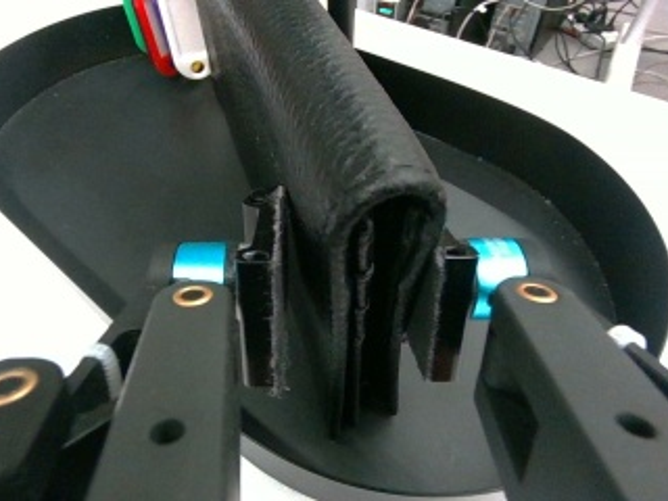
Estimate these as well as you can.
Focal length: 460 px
1. Which is the far one, pixel (470, 370) or pixel (122, 126)?
(A) pixel (122, 126)
(B) pixel (470, 370)
(A)
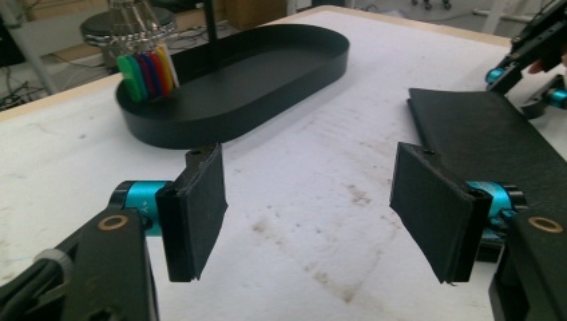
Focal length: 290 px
2. Which is the far one, pixel (512, 142) or pixel (436, 260)?
(A) pixel (436, 260)
(B) pixel (512, 142)
(B)
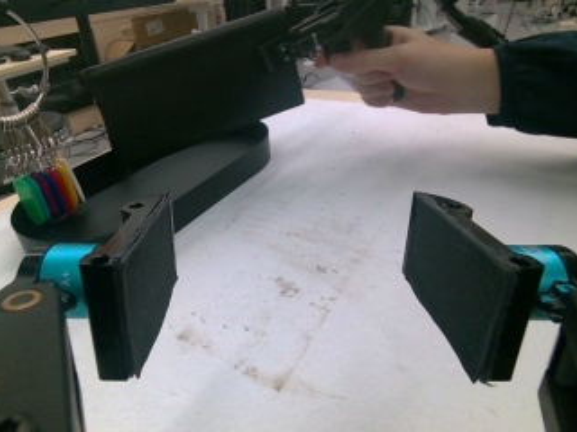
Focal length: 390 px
3. Which is the far one, pixel (442, 263) or pixel (15, 269)?
(A) pixel (442, 263)
(B) pixel (15, 269)
(B)
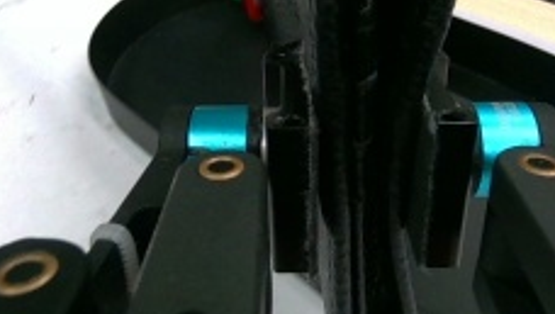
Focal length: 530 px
4. Which is the far one, pixel (254, 208) or pixel (6, 101)?
(A) pixel (6, 101)
(B) pixel (254, 208)
(A)
